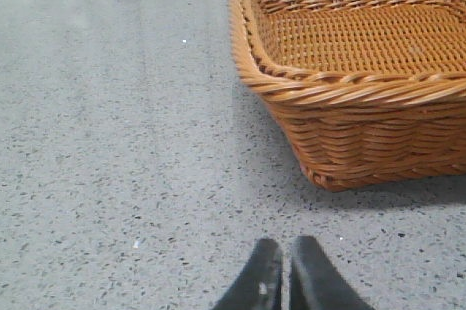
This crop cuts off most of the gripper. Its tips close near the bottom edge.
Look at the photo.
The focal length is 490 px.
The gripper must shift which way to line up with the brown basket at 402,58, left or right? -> Right.
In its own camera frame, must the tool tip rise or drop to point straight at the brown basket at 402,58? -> Up.
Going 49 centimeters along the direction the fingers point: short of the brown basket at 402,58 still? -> No.
